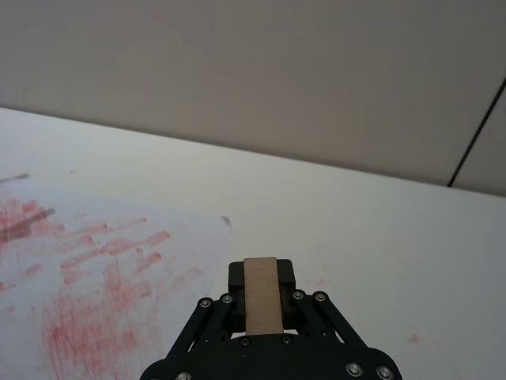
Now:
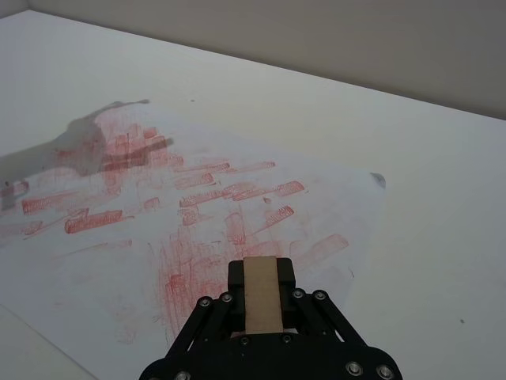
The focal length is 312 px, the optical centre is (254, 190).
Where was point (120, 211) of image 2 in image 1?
[1, 283]
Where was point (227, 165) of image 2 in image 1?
[105, 225]
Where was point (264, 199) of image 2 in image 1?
[137, 249]
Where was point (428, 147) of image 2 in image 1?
[265, 190]
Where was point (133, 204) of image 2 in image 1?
[14, 274]
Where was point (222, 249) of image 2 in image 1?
[100, 297]
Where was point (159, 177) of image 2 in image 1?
[40, 246]
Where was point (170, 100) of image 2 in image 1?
[49, 173]
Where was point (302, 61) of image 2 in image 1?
[169, 128]
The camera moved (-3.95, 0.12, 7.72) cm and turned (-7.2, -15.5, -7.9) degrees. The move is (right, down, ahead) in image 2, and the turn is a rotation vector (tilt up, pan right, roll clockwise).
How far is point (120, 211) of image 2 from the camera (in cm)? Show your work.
In image 1: (1, 283)
Lens distortion: small
Without the rotation = (1, 283) rotated by (7.2, 15.5, 7.9) degrees = (116, 207)
Disparity in x = 116 - 120 = -4 px, too small to triangulate
Depth ≈ 23.1 cm
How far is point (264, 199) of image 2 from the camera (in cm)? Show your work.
In image 1: (137, 249)
Lens distortion: small
Without the rotation = (137, 249) rotated by (7.2, 15.5, 7.9) degrees = (223, 197)
Disparity in x = 223 - 264 = -41 px
Pixels from centre = 223 - 254 = -31 px
Depth = (focal length × move right - pixels from centre × move ahead) / disparity = (312 × (-3.95) - (-31) × 7.72) / (-41) = (-1232.4 - (-239.32)) / (-41) = -993.08 / (-41) = 24.2 cm
